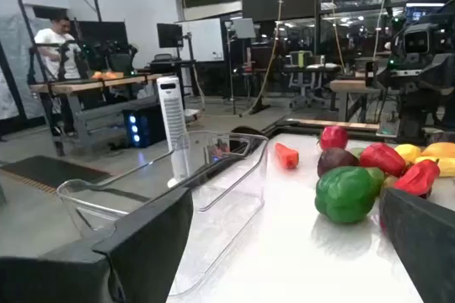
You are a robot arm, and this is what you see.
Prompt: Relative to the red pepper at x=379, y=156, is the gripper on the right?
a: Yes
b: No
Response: b: No

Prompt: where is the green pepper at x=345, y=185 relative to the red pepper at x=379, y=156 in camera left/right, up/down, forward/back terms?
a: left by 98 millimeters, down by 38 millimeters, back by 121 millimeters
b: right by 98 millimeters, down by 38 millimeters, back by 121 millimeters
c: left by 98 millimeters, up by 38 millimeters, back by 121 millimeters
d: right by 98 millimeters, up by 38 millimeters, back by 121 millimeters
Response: a: left by 98 millimeters, down by 38 millimeters, back by 121 millimeters

